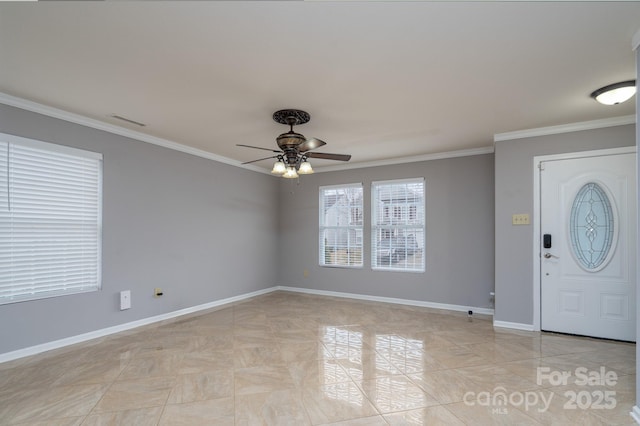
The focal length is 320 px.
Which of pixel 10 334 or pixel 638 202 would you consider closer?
pixel 638 202

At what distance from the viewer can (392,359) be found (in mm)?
3137

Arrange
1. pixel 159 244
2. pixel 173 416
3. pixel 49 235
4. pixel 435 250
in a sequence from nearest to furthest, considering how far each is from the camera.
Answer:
pixel 173 416
pixel 49 235
pixel 159 244
pixel 435 250

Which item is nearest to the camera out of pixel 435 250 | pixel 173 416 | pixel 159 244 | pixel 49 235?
pixel 173 416

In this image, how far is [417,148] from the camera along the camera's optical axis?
195 inches

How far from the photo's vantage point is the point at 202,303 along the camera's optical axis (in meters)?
5.09

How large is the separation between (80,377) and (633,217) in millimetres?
5827

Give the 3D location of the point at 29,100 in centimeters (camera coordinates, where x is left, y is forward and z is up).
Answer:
(290, 315, 112)

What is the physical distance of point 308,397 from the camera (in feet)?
7.97

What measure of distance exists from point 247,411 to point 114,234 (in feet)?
9.33

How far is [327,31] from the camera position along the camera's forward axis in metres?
2.04

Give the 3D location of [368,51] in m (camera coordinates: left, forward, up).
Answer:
(-0.35, 2.26, 1.16)

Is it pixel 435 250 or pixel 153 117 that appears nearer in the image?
pixel 153 117

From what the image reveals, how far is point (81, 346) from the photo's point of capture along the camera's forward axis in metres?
3.43

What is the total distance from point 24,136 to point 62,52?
1498 mm

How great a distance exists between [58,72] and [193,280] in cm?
325

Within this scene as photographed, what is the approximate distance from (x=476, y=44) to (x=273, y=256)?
537 centimetres

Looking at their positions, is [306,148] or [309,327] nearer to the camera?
[306,148]

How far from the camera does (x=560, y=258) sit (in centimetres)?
390

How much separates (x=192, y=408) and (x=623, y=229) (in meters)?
4.72

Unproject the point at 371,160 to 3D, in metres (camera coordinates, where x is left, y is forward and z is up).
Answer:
(-0.94, 5.77, 0.96)

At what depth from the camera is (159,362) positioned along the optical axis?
3.05m

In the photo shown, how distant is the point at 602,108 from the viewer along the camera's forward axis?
3338 mm
